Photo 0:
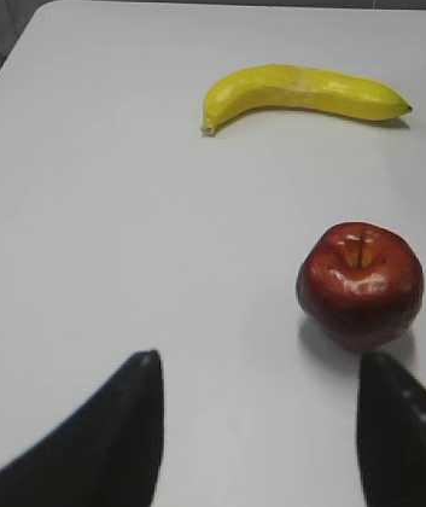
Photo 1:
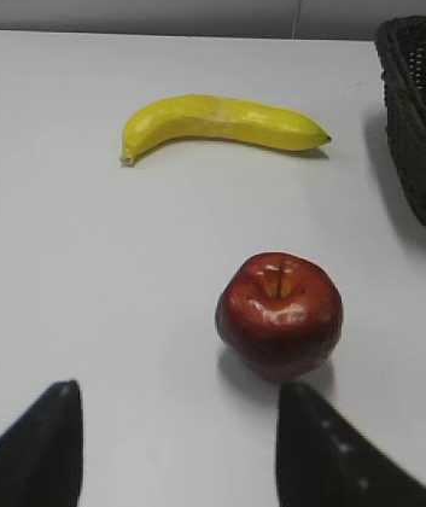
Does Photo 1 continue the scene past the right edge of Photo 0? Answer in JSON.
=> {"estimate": "yes"}
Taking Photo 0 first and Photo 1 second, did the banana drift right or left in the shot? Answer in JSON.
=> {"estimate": "left"}
